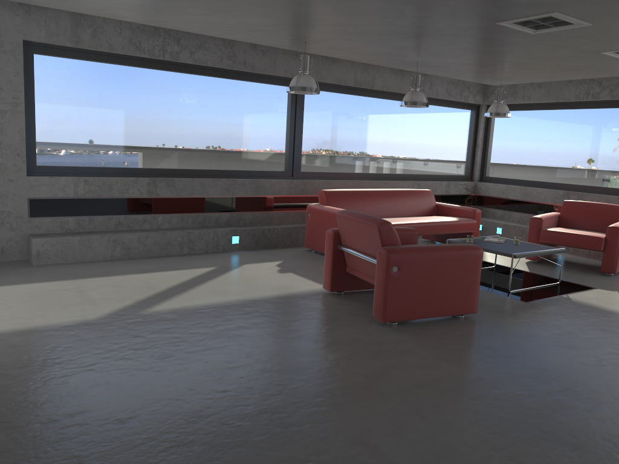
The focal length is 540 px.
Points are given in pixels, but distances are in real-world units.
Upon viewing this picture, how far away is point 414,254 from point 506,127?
22.0ft

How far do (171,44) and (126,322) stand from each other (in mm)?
3987

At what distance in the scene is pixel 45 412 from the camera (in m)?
2.84

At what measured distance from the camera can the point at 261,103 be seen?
7796 millimetres

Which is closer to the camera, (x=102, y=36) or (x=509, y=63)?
(x=102, y=36)

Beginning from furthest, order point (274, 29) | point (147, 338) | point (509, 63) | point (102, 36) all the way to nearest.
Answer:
point (509, 63) > point (102, 36) > point (274, 29) > point (147, 338)

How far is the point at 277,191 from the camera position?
26.3 ft

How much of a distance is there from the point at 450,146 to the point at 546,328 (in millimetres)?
6052

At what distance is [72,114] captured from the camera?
6.40 meters

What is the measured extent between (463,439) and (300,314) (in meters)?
2.17

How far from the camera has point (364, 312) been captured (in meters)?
4.90

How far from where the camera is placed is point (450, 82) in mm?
9738

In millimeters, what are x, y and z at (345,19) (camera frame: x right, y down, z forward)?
(329, -1947, 4898)

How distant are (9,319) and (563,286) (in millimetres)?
5797

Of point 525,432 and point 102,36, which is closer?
point 525,432

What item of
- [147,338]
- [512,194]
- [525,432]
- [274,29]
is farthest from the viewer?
[512,194]

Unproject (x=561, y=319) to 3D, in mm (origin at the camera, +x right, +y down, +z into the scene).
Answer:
(2362, 820, 5030)

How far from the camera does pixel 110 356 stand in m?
3.62

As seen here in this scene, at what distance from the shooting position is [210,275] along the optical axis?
5.95 m

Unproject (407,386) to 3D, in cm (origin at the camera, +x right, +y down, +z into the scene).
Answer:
(62, 98, 341)

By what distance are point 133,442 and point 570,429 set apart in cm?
233

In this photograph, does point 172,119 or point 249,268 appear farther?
point 172,119

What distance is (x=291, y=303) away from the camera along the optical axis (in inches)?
199
